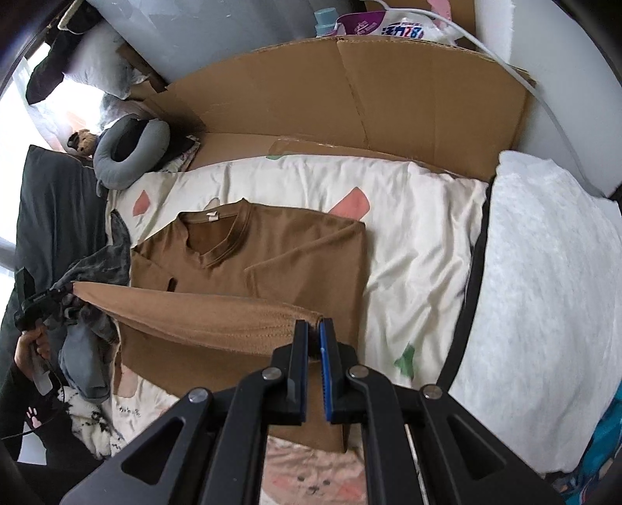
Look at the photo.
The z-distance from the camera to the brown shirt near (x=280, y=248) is 37.2 cm.
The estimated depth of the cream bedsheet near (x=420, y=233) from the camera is 31.2 cm.
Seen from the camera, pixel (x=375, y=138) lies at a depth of 35.5 cm.
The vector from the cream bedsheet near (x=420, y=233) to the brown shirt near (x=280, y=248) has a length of 21.2 cm.
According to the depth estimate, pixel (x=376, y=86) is 24.4 cm from the camera.
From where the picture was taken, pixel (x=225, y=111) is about 45.7 cm away.
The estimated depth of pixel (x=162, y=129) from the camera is 48.5 cm.
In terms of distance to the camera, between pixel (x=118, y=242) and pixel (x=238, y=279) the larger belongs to pixel (x=118, y=242).
